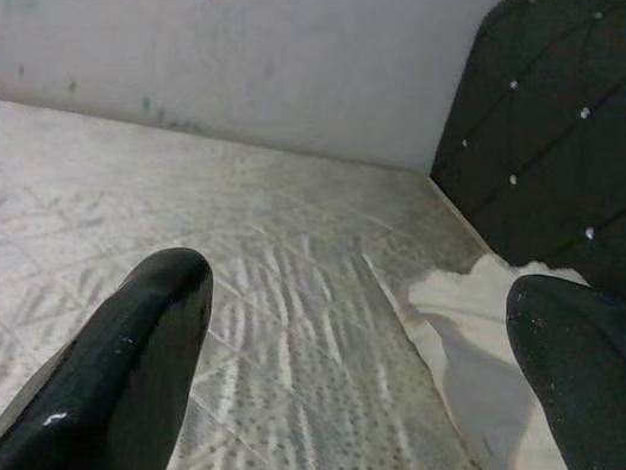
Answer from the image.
> How far away from the viewer does the spot at pixel (581, 175) sit?
87cm
> How far away from the viewer does the spot at pixel (432, 265) sit?
99cm
> How far away from the viewer does the spot at pixel (404, 214) sit?
119cm
